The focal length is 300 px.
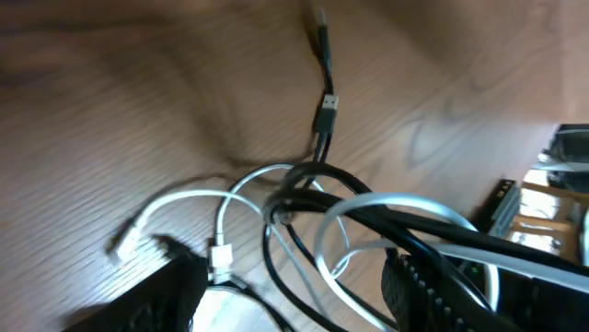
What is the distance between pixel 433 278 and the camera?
0.077m

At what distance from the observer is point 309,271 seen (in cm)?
27.0

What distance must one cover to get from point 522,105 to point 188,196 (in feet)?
1.976

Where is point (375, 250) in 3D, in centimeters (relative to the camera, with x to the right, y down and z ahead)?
(8.5, 9.1, 32.3)

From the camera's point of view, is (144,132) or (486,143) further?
(486,143)

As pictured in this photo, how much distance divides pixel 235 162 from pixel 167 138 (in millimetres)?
49

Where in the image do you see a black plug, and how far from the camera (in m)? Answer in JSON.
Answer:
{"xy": [324, 116], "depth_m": 0.259}

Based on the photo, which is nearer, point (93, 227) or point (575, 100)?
point (93, 227)

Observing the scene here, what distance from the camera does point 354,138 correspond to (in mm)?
288

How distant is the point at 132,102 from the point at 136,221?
2.82 inches

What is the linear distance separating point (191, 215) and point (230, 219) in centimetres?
2.9

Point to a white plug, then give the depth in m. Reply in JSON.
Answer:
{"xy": [129, 242], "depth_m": 0.180}

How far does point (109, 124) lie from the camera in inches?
6.66

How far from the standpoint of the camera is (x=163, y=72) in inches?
7.21

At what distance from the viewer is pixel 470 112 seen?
42.3 cm

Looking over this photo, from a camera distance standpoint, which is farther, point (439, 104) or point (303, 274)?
point (439, 104)

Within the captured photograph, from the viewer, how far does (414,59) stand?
33.2 centimetres

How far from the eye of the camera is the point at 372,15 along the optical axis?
0.287 metres

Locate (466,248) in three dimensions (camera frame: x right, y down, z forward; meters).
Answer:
(0.051, 0.025, 0.089)
